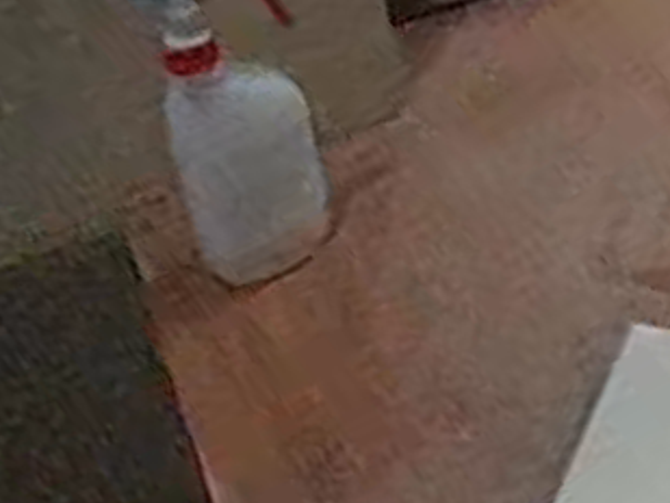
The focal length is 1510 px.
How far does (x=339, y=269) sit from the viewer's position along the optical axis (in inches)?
35.91

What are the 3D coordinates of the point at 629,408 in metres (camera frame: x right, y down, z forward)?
(0.150, 0.080, 0.764)

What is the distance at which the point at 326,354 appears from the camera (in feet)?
3.01

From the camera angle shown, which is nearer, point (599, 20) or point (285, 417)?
point (285, 417)

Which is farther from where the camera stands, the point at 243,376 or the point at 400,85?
the point at 400,85

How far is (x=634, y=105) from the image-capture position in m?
1.13

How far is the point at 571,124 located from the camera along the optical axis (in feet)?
3.67

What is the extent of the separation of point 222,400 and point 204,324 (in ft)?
0.15

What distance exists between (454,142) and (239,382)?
280 mm

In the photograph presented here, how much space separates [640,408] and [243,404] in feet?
0.86

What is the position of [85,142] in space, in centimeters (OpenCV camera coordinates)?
(-13.6, -6.0, 83.4)

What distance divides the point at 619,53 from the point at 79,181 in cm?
48.7

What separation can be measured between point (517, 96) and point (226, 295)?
0.32 metres

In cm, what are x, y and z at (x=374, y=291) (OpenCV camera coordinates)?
(2.4, 2.4, 91.3)

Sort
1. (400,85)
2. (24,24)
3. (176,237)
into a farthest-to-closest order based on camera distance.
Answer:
(400,85) → (176,237) → (24,24)

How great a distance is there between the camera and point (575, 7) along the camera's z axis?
114.2 cm

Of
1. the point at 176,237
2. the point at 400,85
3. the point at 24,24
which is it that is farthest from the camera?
the point at 400,85

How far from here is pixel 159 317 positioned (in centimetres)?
90.5

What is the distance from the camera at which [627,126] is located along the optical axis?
3.685 ft

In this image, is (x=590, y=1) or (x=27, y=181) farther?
(x=590, y=1)

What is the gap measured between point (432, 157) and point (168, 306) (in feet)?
0.88

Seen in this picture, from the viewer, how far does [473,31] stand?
3.616 feet

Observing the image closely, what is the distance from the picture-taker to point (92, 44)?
0.80 meters
